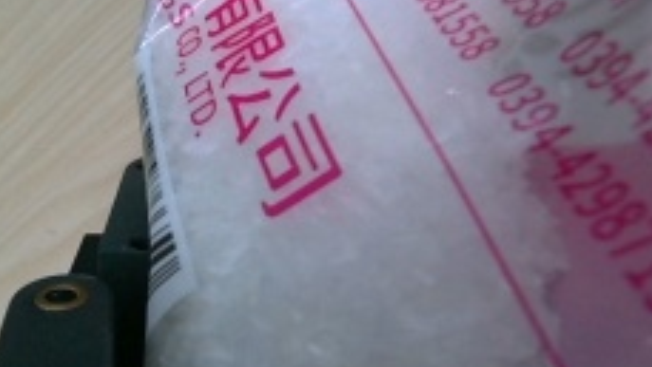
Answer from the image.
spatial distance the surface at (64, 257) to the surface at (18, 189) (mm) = 38
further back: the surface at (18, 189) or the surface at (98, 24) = surface at (98, 24)
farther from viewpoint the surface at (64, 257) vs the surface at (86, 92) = surface at (86, 92)
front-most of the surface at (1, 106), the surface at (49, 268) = surface at (49, 268)
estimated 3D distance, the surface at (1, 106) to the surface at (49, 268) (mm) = 85
